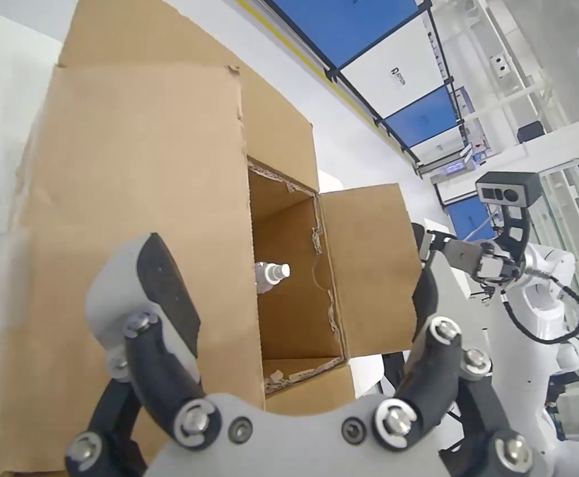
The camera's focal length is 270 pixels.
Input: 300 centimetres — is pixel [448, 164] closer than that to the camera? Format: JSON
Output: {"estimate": false}
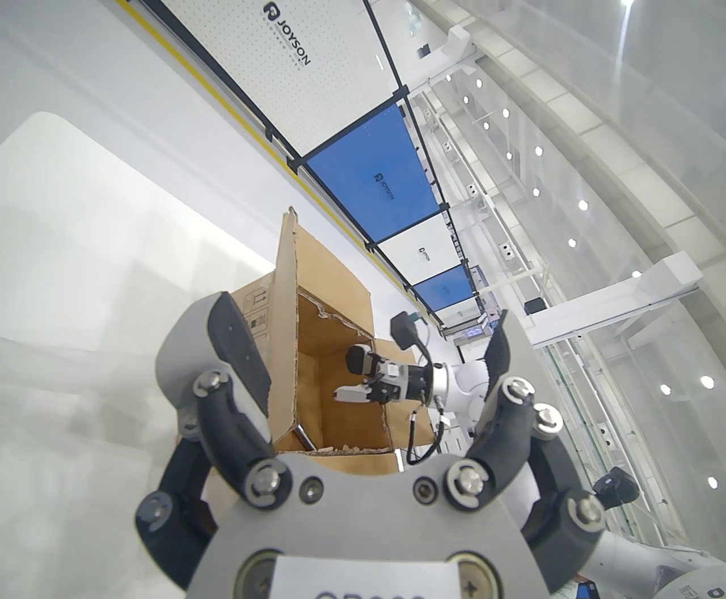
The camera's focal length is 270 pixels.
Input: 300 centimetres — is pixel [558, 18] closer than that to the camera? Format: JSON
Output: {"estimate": false}
